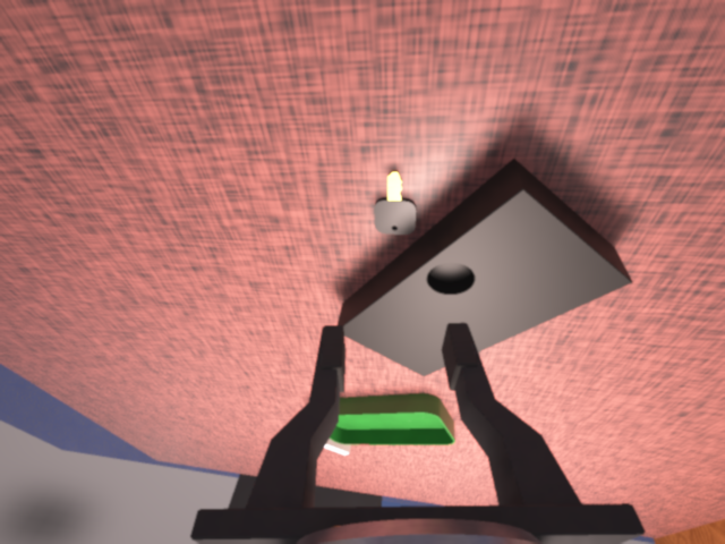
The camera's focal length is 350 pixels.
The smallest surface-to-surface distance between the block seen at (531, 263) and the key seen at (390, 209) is 0.8cm.
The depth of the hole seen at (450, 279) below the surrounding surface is 1.2cm.
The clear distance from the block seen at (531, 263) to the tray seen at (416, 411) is 9.2cm.
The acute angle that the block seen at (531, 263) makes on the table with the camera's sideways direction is 55°.
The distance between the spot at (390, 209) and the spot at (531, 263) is 8.7cm.
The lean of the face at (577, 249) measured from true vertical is 90°.
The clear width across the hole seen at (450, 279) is 2.9cm.
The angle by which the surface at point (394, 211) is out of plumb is 90°.
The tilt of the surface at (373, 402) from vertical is 0°.
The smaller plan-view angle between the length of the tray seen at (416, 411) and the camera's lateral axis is 25°.
